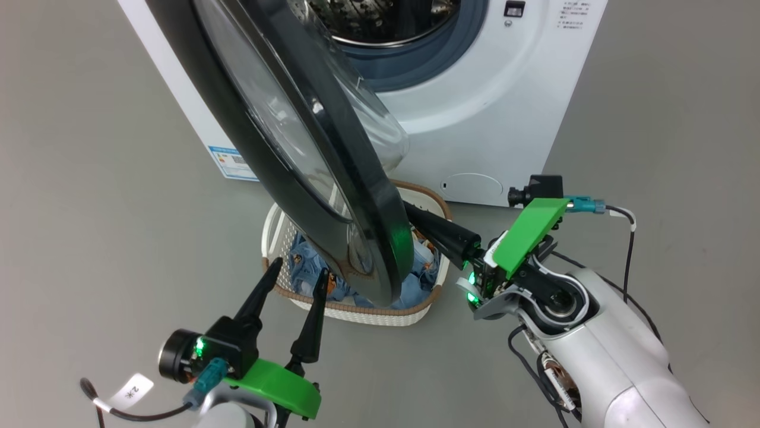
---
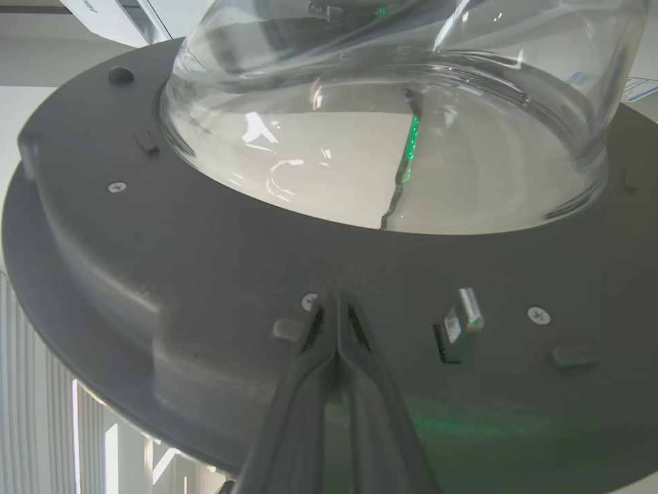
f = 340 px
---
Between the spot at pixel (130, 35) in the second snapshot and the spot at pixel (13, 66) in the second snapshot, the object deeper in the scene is the spot at pixel (13, 66) in the second snapshot.
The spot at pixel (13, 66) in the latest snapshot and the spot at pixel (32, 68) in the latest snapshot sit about 0.09 meters from each other.
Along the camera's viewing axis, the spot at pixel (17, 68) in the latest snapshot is 1.41 meters out.
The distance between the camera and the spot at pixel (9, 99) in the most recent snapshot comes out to 1.35 meters.
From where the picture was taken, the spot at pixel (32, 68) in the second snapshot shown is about 1.43 meters away.
